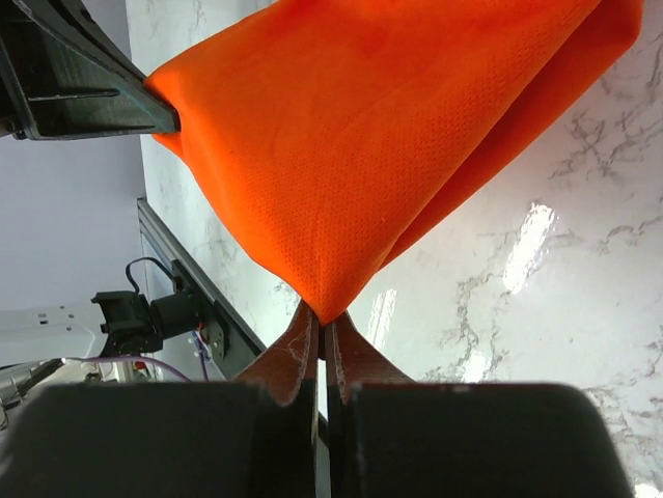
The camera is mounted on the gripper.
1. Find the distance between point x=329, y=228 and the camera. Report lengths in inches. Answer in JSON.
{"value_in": 4.8}
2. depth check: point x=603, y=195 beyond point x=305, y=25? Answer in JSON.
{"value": false}
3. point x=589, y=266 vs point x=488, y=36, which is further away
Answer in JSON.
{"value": "point x=589, y=266"}
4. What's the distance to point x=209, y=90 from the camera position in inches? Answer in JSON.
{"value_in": 7.6}
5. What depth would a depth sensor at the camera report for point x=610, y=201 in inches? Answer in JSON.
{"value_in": 6.6}
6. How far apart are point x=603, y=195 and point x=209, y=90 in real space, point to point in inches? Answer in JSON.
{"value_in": 7.2}
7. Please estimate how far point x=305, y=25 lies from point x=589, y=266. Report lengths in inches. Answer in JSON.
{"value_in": 7.0}
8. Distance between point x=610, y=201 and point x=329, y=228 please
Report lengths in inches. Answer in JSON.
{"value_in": 5.0}
